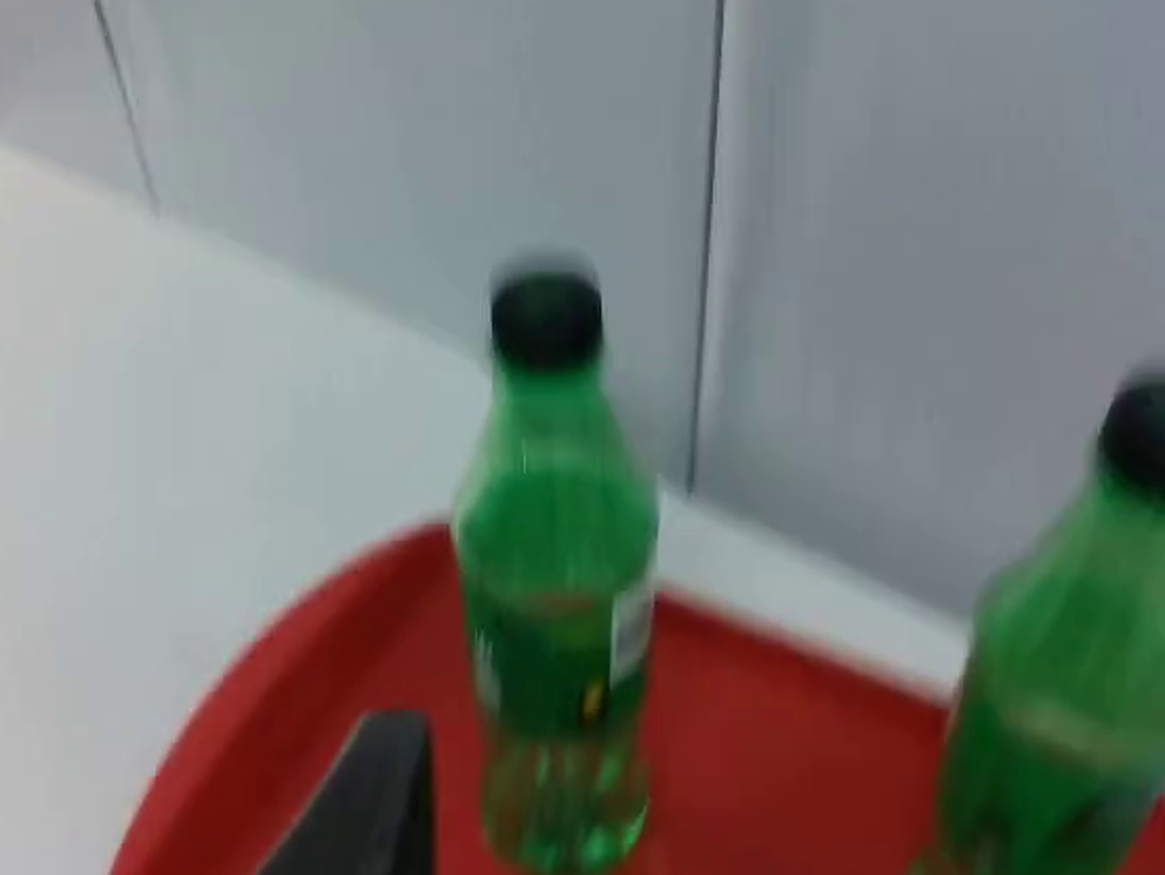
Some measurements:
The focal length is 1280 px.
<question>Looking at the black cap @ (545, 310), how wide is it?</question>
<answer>Roughly 2.9 cm</answer>
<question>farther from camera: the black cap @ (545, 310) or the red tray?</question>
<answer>The red tray</answer>
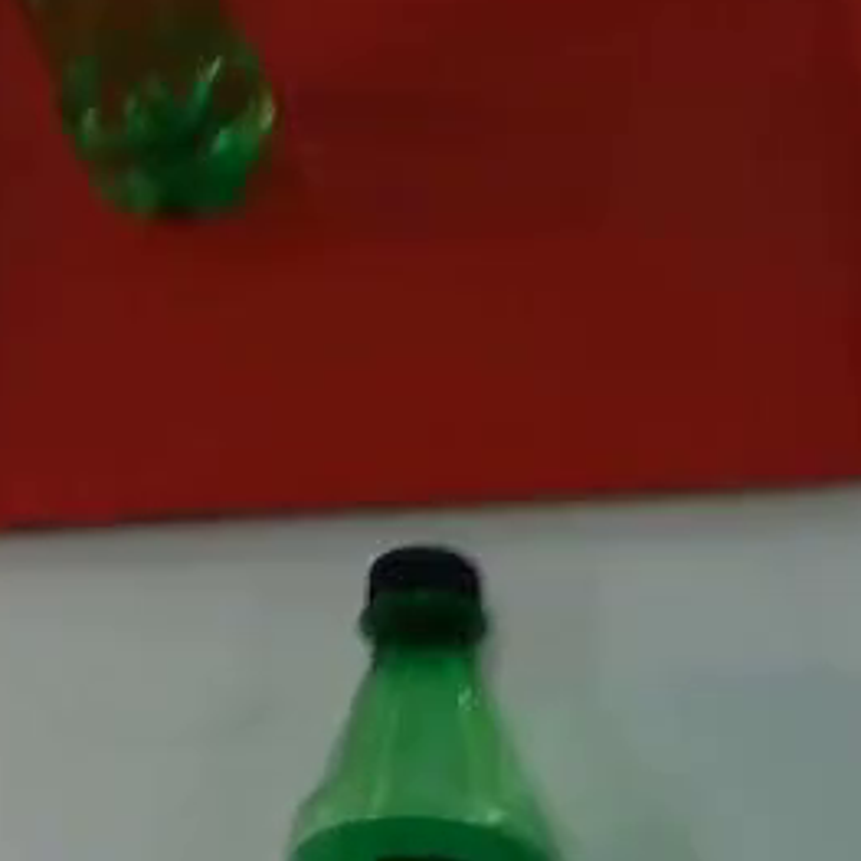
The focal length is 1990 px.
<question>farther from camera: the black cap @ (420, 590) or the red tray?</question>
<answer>The red tray</answer>
